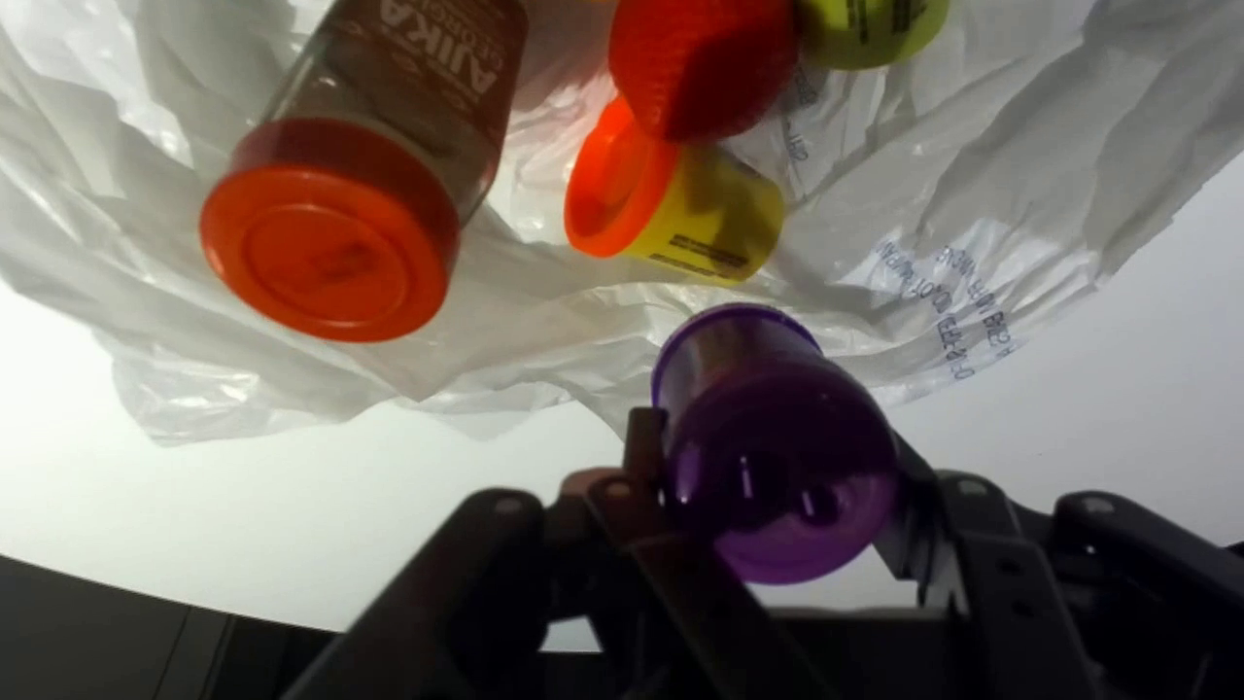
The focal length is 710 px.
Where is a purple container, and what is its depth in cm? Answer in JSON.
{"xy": [779, 438], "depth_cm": 13.4}
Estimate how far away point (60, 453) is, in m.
0.386
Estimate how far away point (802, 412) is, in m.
0.133
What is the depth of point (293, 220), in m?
0.119
